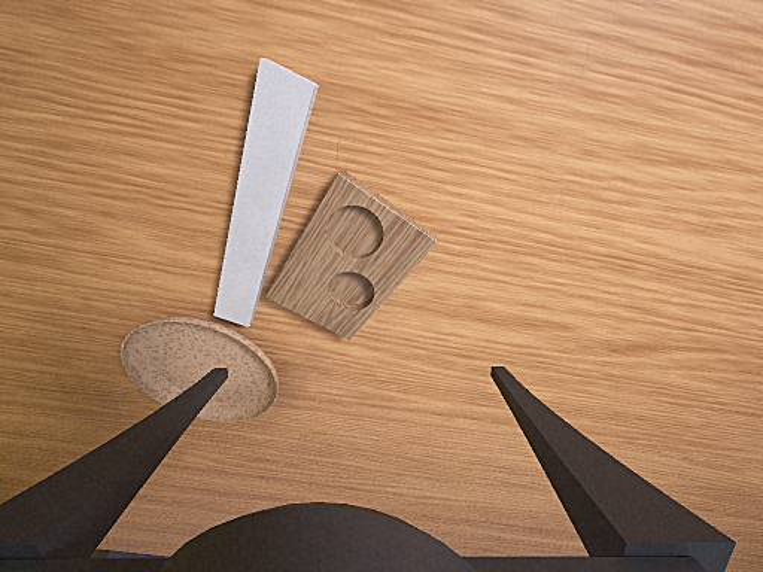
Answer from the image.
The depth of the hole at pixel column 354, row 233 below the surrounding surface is 0.2in.
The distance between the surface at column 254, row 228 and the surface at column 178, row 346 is 6.1in.
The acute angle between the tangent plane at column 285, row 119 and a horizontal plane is 0 deg.
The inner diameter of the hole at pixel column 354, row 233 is 1.5in.
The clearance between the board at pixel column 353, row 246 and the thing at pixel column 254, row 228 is 0.2in.
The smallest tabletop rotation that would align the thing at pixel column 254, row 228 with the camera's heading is 21 deg.
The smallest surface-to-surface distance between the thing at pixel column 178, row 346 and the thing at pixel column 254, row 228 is 0.3in.
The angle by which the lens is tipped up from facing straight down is 34 deg.
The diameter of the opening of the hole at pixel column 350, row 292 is 1.4in.
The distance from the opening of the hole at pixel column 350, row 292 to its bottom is 0.3in.
